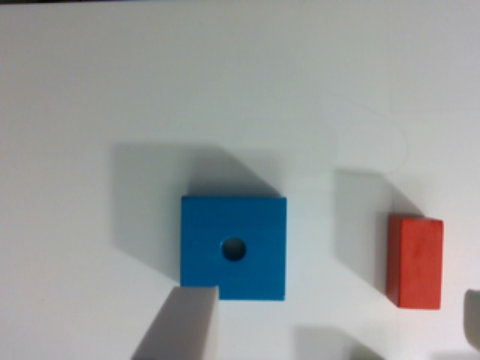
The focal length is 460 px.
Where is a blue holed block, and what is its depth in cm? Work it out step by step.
Position in the image: (234, 236)
Endpoints: (182, 248), (285, 248)
Span in pixels = 285 - 182 = 103 px
Actual span ~ 6.8 cm
Depth = focal length * actual span / span in pixels = 460 * 6.8 / 103 = 30.4 cm
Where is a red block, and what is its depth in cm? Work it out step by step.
Position in the image: (416, 237)
Endpoints: (413, 308), (416, 218)
Span in pixels = sqrt((416 - 413)**2 + (308 - 218)**2) = 90 px
Actual span ~ 6.0 cm
Depth = focal length * actual span / span in pixels = 460 * 6.0 / 90 = 30.7 cm
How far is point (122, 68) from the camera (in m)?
0.329
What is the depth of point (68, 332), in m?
0.335
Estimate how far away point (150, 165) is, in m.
0.331
